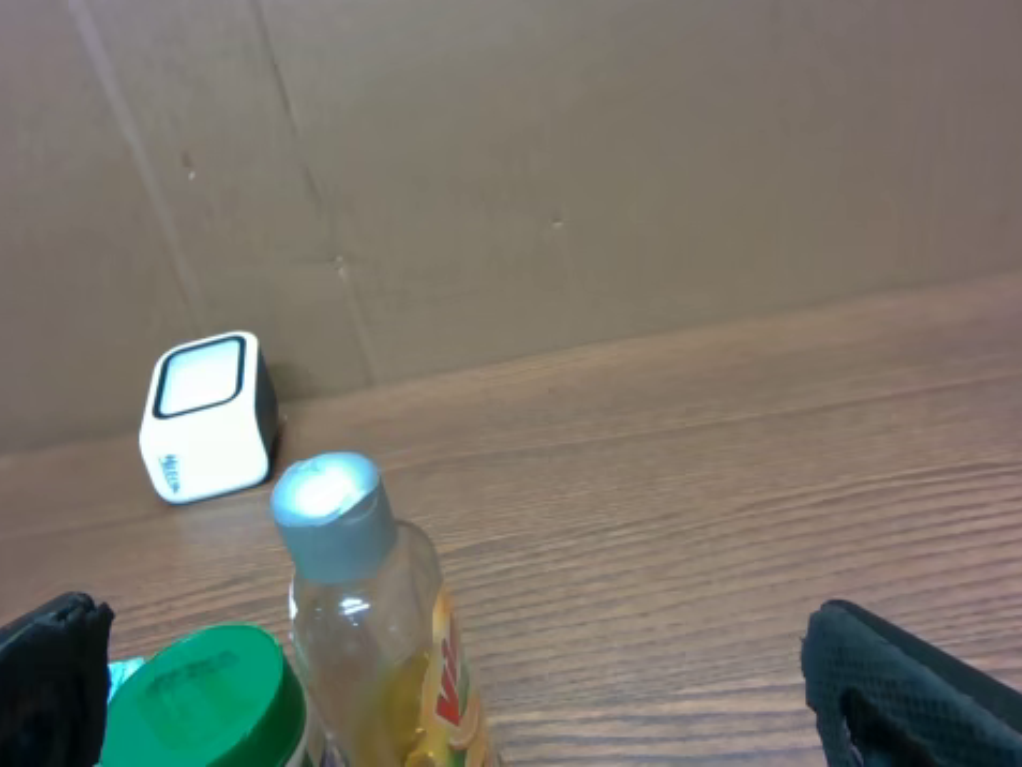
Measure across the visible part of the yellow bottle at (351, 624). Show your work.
Actual span ≈ 4.8 cm
Endpoints: (291, 641), (450, 597)
Span in the image = √((450 - 291)² + (641 - 597)²) = 165 px
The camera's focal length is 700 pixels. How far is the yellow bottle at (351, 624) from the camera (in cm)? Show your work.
Distance = focal length · actual span / span in the image = 700 · 4.8 / 165 = 20.4 cm
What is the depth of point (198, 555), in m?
0.467
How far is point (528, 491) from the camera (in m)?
0.449
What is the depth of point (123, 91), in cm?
56.2
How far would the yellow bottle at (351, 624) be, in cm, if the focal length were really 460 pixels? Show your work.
Distance = focal length · actual span / span in the image = 460 · 4.8 / 165 = 13.4 cm
